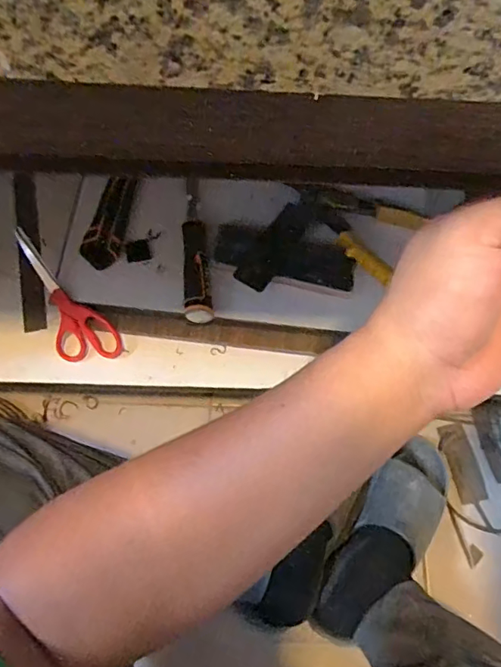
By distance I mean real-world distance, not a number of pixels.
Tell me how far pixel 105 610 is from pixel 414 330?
7.61 inches

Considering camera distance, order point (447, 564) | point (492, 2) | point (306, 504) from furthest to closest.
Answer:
point (447, 564), point (306, 504), point (492, 2)

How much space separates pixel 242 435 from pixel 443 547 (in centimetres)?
59.4

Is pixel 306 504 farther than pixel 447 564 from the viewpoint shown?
No

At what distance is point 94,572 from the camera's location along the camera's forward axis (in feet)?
0.80

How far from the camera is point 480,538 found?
0.73 metres

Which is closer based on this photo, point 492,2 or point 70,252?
point 492,2

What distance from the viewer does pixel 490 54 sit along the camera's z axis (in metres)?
0.16

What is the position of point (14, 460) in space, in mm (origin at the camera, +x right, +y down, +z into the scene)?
(-201, 108, 439)

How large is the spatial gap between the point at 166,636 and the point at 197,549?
0.06 meters

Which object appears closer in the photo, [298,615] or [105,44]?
[105,44]

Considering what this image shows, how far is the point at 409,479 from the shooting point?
0.69 metres

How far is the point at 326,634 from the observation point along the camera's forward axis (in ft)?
2.04

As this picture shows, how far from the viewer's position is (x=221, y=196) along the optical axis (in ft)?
2.20

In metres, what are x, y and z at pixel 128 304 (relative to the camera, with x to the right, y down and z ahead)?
(-0.153, -0.036, 0.648)

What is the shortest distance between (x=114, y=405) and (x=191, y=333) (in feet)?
0.71

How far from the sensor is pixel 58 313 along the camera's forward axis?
0.64 meters

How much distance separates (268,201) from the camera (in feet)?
2.16

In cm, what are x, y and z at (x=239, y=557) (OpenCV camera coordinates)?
(-0.5, 11.0, 25.3)

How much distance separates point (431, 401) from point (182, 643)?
560mm

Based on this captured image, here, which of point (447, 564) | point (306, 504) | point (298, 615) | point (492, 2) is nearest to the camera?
point (492, 2)

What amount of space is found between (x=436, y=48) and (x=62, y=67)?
117mm

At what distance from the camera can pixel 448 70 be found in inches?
6.44
